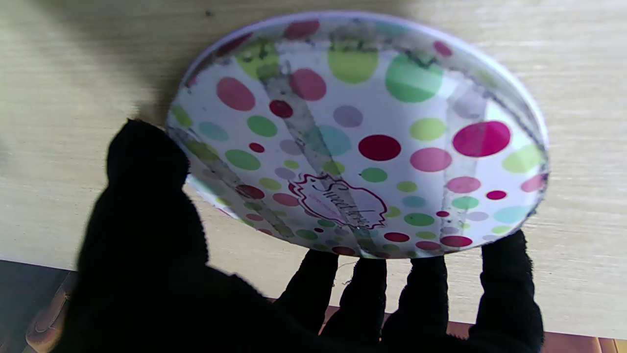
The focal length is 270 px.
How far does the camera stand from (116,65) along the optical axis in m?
0.080

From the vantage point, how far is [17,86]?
0.096 meters

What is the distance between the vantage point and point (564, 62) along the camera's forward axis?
0.061 meters

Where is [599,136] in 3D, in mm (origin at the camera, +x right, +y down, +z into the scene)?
(83, -12, 78)

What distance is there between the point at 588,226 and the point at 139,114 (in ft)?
0.650

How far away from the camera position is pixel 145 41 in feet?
0.235

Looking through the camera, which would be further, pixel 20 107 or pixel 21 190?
pixel 21 190

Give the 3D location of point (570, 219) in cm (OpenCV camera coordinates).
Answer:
(11.2, 1.9, 11.9)

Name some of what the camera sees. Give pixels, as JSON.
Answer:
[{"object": "lid", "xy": [363, 141]}]

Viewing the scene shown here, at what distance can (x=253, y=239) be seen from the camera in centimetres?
21.6

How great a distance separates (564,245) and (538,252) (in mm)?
14

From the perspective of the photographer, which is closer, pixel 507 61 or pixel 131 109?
pixel 507 61

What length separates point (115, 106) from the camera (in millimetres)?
97

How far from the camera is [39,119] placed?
0.112 m

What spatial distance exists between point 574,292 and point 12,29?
13.44 inches

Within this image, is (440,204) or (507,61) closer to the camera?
(507,61)

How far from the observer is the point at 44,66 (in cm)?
8.5

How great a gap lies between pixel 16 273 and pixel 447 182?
1000mm
